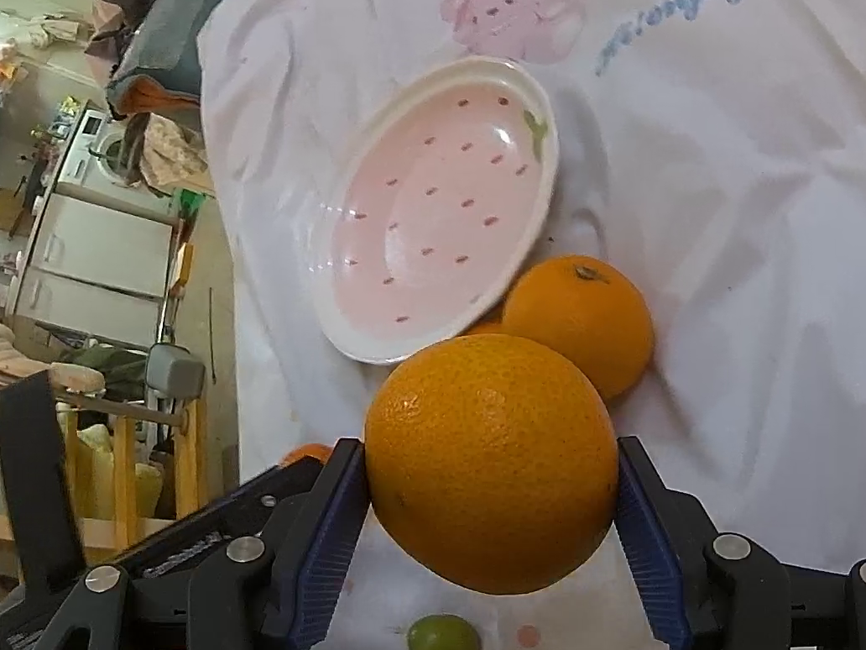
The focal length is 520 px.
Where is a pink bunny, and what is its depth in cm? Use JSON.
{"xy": [501, 13], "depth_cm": 31.7}
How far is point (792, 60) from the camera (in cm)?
18.1
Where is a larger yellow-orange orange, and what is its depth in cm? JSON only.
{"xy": [487, 438], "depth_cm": 9.5}
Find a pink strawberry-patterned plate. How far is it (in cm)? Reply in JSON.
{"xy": [426, 229], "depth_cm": 32.1}
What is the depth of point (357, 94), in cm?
39.8
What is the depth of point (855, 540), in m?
0.128
